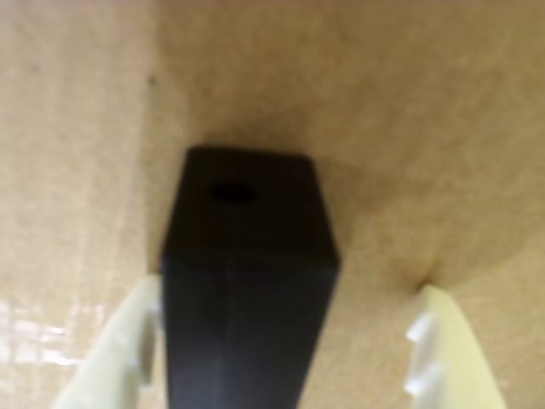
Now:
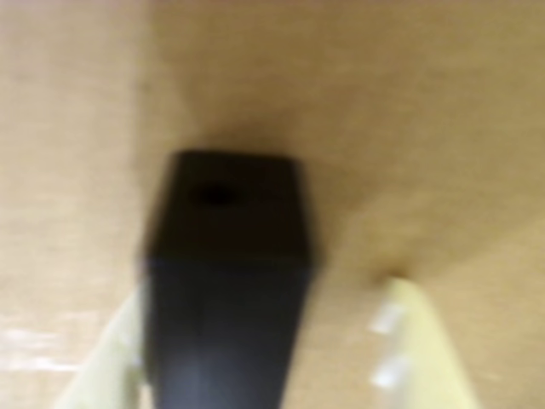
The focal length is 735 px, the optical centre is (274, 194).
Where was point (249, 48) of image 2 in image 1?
[261, 43]
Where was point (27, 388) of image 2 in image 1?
[35, 381]
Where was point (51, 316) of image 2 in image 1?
[59, 310]
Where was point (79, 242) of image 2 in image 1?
[86, 237]
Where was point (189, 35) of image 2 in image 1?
[198, 28]
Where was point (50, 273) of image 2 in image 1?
[57, 267]
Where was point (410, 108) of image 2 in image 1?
[430, 108]
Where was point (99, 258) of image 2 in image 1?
[106, 254]
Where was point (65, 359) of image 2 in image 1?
[73, 353]
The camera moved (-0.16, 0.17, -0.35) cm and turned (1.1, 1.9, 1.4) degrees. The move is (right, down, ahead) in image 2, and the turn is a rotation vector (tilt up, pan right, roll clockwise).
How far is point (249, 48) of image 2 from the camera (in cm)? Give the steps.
In image 1: (261, 43)
Lens distortion: small
Without the rotation = (261, 43) rotated by (-1.1, -1.9, -1.4) degrees = (233, 58)
Parallax in x = 233 - 249 = -16 px
Pixels from centre = 233 - 274 = -41 px
Depth = (focal length * move right - pixels from centre * move ahead) / parallax = (735 * (-0.16) - (-41) * (-0.35)) / (-16) = (-117.6 - 14.35) / (-16) = -131.95 / (-16) = 8.2 cm
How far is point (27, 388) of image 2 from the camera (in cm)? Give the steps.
In image 1: (35, 381)
Lens distortion: small
Without the rotation = (35, 381) rotated by (-1.1, -1.9, -1.4) degrees = (11, 405)
Parallax in y = 405 - 388 = 17 px
Pixels from centre = 405 - 194 = 211 px
Depth = (focal length * move down - pixels from centre * move ahead) / parallax = (735 * 0.17 - 211 * (-0.35)) / 17 = (124.95 - (-73.85)) / 17 = 198.8 / 17 = 11.7 cm
